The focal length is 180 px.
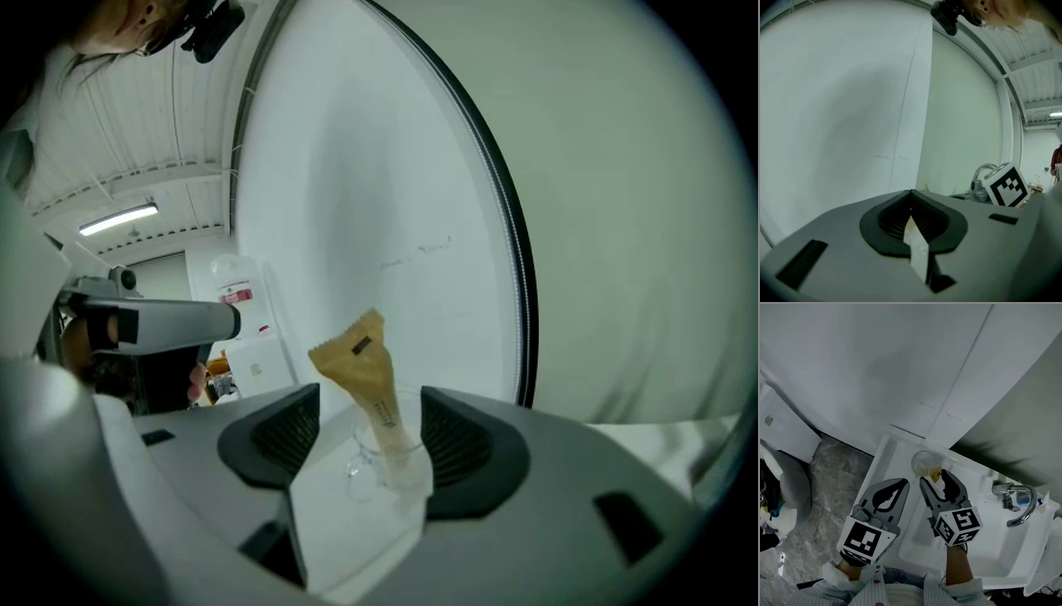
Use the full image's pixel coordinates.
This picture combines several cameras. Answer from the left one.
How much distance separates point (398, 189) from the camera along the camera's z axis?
19.3 centimetres

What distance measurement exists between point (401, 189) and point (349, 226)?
0.12 meters

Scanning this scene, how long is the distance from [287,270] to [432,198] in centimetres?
55.7

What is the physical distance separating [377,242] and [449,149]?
0.471 feet

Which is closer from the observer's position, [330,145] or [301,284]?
[330,145]

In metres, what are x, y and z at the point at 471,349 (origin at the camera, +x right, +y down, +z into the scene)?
(0.101, 0.050, 0.175)

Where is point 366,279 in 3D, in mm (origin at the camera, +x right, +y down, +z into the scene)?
(-17, -34, 279)

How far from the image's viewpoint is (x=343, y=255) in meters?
0.31

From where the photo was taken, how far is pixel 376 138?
0.19 meters

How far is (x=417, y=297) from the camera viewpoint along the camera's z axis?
0.701 ft

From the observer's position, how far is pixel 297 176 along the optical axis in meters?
0.39

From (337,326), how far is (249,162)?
143.6 centimetres

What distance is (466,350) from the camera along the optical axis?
18.1cm

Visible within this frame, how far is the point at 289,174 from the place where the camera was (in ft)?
1.38

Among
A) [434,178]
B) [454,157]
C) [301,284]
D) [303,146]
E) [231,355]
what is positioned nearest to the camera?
[454,157]

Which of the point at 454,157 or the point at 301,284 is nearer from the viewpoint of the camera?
the point at 454,157

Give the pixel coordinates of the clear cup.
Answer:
[397,468]

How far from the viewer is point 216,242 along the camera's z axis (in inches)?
107.90
